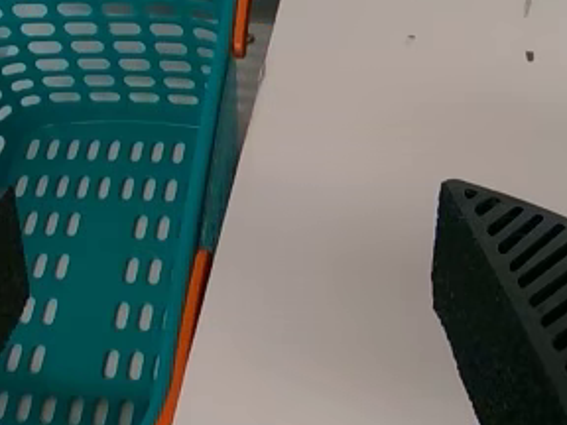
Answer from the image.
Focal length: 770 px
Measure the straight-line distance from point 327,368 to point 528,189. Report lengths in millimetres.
120 mm
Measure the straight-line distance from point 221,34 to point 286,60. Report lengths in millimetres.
64 mm
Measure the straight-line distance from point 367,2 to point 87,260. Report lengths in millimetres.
313 mm
